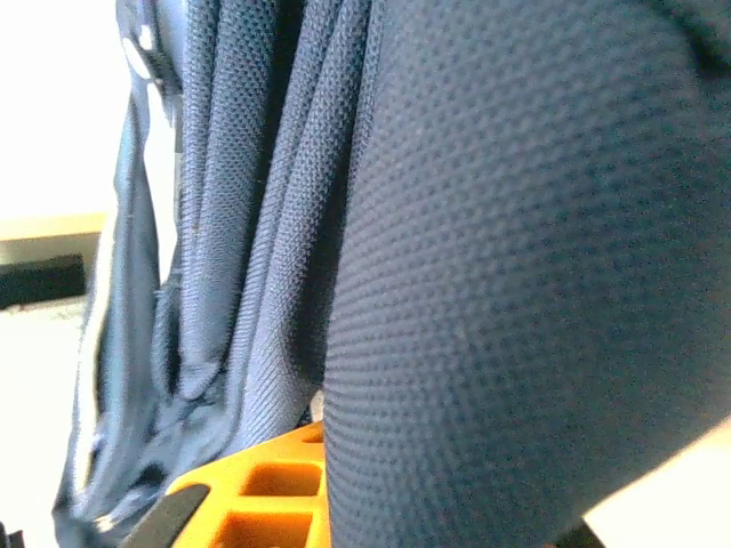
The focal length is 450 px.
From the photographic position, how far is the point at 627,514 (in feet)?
0.324

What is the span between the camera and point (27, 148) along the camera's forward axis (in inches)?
18.70

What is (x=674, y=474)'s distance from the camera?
0.090 metres

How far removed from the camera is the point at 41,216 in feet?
1.926

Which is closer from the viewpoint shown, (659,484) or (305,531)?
(305,531)

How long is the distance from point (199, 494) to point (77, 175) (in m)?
0.603

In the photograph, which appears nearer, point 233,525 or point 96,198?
point 233,525

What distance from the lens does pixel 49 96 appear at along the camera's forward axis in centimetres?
42.8

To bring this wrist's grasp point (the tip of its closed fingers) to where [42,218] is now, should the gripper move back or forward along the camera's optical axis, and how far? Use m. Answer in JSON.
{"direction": "forward", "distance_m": 0.495}

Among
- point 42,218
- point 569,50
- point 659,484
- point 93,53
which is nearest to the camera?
point 569,50

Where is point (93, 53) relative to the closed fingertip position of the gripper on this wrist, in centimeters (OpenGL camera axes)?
(-24.6, 23.2, -31.1)

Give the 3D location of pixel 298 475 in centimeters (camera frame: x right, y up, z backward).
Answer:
(-1.0, -3.2, -7.1)

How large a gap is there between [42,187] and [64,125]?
120mm

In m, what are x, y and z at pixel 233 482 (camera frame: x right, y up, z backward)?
(-0.019, -0.030, -0.065)

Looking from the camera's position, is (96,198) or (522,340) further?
(96,198)

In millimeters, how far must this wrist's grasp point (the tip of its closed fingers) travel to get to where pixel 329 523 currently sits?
40

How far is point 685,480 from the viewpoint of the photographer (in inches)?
3.48

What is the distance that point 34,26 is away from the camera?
0.367 m

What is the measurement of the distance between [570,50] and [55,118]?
0.543 meters

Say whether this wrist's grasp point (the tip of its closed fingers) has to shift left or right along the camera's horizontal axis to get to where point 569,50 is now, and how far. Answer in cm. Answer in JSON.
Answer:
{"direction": "right", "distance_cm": 2.1}

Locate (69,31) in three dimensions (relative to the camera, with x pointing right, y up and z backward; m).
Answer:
(-0.250, 0.205, -0.380)

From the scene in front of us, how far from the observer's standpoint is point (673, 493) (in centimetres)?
9.1

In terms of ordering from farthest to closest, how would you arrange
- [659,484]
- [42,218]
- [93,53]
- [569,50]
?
[42,218], [93,53], [659,484], [569,50]

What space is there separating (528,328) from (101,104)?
1.740 ft

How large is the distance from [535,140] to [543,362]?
0.025 meters

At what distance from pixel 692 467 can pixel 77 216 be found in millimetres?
708

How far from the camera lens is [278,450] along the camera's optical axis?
0.074m
